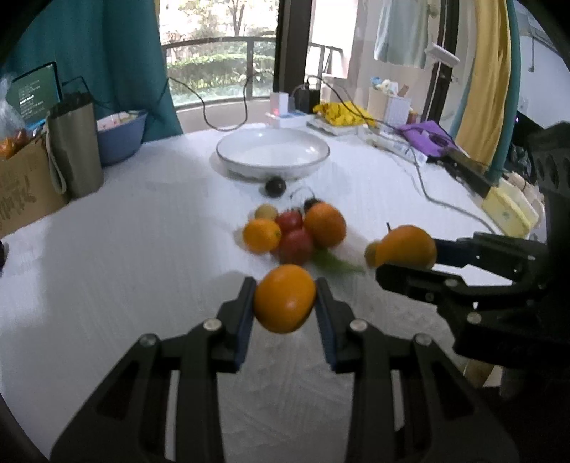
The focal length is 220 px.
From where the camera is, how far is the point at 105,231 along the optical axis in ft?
0.663

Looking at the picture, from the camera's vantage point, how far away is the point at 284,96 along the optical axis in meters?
0.445

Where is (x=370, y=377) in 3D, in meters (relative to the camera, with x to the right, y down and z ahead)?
(0.026, 0.045, 0.051)

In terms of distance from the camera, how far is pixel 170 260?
188mm

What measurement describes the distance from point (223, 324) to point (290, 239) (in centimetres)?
12.2

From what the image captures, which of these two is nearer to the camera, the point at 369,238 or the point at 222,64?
the point at 369,238

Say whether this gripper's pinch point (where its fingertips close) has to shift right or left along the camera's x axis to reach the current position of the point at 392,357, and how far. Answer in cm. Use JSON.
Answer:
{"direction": "right", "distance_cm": 3.9}

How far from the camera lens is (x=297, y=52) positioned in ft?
1.469

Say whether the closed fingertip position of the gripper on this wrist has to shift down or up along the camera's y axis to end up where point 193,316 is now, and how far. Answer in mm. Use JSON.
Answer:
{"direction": "down", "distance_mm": 34}

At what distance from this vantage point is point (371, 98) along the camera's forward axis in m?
0.503

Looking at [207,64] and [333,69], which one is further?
[333,69]

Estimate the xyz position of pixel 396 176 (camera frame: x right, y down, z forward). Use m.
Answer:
(0.203, -0.096, 0.345)

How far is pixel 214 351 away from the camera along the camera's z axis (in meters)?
0.067

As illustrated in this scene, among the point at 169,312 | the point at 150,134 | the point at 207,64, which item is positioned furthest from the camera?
the point at 207,64

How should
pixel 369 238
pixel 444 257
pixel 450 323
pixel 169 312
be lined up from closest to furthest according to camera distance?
pixel 450 323, pixel 444 257, pixel 169 312, pixel 369 238

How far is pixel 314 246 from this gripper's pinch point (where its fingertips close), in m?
0.081

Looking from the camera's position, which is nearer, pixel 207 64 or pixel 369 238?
pixel 369 238

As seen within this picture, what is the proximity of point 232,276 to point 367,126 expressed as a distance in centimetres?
49.0

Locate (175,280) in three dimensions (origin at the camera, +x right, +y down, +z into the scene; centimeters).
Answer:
(-9.6, 4.5, 17.4)

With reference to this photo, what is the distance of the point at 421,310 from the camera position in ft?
0.545

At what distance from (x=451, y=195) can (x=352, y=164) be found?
0.678ft

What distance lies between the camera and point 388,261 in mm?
122

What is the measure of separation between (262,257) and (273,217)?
44mm

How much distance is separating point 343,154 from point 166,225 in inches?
12.80

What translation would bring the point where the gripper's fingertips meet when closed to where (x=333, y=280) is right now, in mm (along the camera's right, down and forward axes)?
(45, 11, 59)

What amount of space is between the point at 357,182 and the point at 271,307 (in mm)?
270

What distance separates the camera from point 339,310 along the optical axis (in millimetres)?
90
